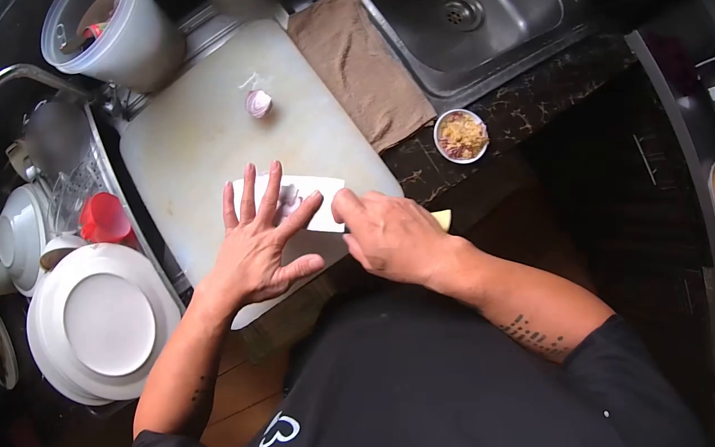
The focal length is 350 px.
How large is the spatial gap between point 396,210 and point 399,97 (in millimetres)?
242

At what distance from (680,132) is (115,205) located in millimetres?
1130

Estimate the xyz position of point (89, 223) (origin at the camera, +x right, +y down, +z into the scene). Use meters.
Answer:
(-0.416, 0.004, 0.413)

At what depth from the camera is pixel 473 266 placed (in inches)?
12.65

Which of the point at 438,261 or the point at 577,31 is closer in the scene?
the point at 438,261

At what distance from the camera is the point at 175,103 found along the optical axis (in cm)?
49.2

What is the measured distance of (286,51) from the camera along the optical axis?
1.576 feet

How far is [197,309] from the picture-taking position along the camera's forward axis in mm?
352

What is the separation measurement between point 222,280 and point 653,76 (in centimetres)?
88.2

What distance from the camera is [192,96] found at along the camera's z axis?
1.607 ft

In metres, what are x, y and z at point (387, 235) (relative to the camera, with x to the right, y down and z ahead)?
(0.029, 0.012, 0.333)

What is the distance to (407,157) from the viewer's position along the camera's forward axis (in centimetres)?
51.2

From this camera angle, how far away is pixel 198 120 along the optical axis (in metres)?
0.49

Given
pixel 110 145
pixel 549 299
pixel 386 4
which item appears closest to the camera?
pixel 549 299

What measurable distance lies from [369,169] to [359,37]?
22.3 centimetres

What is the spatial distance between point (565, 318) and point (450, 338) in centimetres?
12.0

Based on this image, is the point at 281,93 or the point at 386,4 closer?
the point at 281,93

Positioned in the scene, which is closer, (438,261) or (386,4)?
(438,261)

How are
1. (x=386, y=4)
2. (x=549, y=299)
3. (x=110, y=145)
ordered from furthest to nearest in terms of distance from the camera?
(x=386, y=4)
(x=110, y=145)
(x=549, y=299)

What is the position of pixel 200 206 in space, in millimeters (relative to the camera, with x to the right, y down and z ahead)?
(-239, -25, 484)

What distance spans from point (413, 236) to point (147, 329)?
0.41 meters

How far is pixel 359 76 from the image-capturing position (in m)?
0.50

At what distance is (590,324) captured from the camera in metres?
0.28
